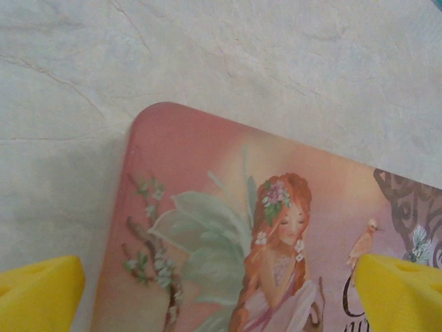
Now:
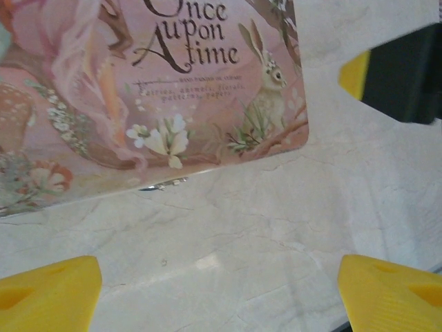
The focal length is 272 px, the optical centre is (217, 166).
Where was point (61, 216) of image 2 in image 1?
out of view
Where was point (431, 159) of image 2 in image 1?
out of view
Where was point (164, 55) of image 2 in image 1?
out of view
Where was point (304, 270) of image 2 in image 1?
out of view
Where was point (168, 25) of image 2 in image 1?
[354, 327]
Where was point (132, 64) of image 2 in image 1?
out of view
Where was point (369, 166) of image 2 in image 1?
out of view
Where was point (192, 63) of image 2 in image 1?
out of view
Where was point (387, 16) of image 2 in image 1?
out of view
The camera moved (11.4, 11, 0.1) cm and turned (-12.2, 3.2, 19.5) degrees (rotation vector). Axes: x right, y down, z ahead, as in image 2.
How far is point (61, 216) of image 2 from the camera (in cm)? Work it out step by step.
Same point in image 1: out of view, so can't triangulate
Depth ≈ 20.8 cm
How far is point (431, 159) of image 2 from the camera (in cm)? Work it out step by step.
Same point in image 1: out of view, so can't triangulate
Depth ≈ 51.8 cm
